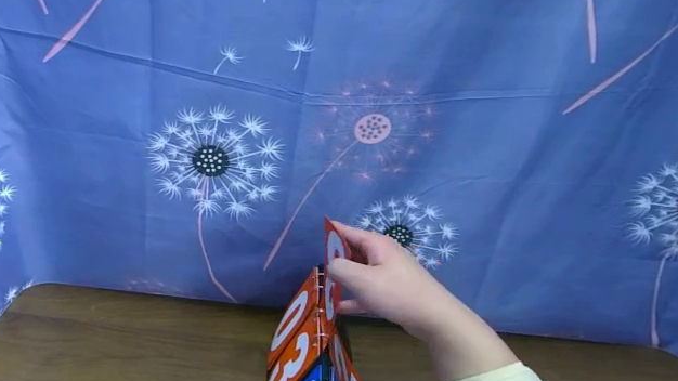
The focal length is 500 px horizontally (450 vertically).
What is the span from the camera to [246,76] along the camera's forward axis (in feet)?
1.959

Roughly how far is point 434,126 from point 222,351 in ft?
1.446

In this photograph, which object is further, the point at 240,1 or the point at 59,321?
the point at 59,321

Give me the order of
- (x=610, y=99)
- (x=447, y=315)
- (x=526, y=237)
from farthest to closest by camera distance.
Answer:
(x=526, y=237)
(x=610, y=99)
(x=447, y=315)

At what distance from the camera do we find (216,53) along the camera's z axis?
57.8 centimetres

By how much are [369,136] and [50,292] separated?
58.9 cm

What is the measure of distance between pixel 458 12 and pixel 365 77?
122mm

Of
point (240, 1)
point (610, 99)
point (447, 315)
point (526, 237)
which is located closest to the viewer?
point (447, 315)

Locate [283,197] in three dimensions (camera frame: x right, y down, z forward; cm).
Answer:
(-7.5, 1.0, 67.3)

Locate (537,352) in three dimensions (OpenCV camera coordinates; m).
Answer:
(0.279, 0.259, 0.817)

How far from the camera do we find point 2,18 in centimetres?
53.4

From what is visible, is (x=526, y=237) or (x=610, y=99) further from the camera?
(x=526, y=237)

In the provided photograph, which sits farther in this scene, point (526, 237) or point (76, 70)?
point (526, 237)

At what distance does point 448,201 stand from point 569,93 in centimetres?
19.4

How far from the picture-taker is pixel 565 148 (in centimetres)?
68.6

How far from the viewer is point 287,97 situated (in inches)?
24.12

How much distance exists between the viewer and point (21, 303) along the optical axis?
73.3cm

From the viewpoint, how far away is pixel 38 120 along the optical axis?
0.605 meters

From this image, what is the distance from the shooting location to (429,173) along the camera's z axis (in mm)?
676

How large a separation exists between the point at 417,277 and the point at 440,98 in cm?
27.5

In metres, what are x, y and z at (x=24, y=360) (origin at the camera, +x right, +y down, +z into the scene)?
(-0.421, 0.257, 0.620)

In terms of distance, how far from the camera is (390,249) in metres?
0.466

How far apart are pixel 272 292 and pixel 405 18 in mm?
467
